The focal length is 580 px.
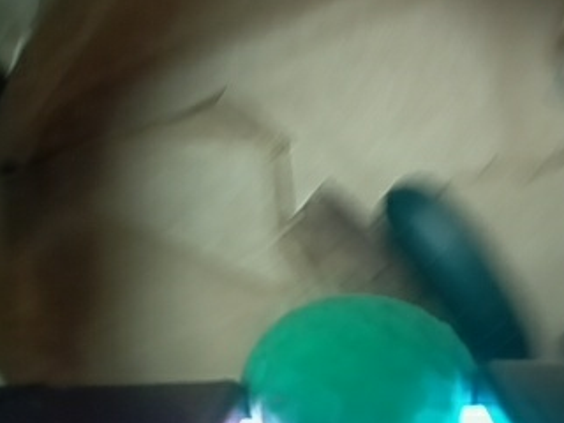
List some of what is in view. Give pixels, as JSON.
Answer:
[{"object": "green ball", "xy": [363, 374]}]

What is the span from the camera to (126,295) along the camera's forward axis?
0.20 m

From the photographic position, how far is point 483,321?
0.18 m

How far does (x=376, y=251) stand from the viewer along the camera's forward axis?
18.7 centimetres

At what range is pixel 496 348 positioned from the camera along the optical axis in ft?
0.58

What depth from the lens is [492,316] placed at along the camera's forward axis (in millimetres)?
176

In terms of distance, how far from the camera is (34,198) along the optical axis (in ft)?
0.67

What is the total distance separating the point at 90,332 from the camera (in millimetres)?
202

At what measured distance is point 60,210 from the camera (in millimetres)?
204
